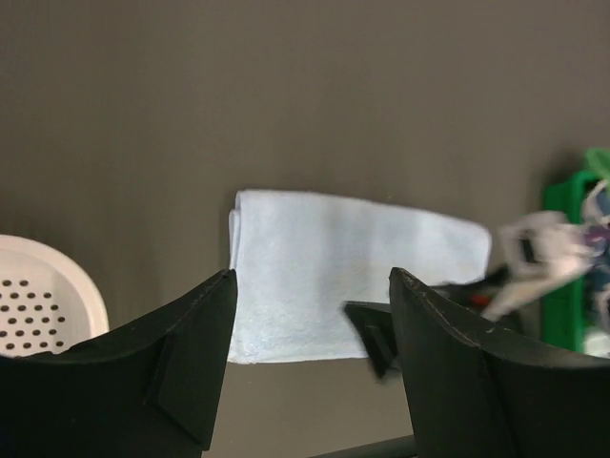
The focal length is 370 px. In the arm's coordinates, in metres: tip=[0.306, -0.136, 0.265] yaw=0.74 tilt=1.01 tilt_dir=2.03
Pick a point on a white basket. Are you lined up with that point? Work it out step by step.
White basket: pixel (51, 304)
Where the gripper would land if lowered straight down: (217, 266)
Offset right in the image ≈ -0.144 m
Offset up in the image ≈ -0.032 m
Image right, in the arm's axes = (cos(yaw), sin(yaw)) = (cos(0.74), sin(0.74)) = (0.738, 0.674)
Image up, in the arm's axes = (-sin(yaw), cos(yaw)) = (-0.674, 0.738)
Move = offset right × image right + offset up × image up = -0.144 × (0.738, 0.674) + (-0.032) × (-0.674, 0.738) = (-0.085, -0.121) m
Goal = tip + move = (0.306, -0.136) + (-0.085, -0.121) = (0.221, -0.257) m
Distance to move = √((-0.085)² + (-0.121)²) = 0.148 m
Lined up (within 0.02 m)? 0.148 ≥ 0.02, so no
